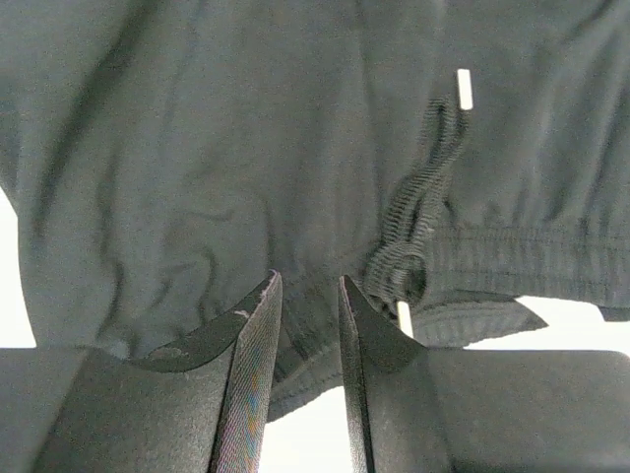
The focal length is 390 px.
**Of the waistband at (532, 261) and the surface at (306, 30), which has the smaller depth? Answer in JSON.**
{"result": "surface at (306, 30)"}

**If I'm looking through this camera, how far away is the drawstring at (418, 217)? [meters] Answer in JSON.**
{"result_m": 0.209}

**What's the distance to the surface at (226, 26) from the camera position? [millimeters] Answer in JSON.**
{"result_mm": 170}

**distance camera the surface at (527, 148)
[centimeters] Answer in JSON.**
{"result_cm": 21.5}

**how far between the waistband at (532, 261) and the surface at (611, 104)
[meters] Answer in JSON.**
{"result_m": 0.100}

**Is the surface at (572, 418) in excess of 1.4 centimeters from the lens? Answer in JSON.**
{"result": true}

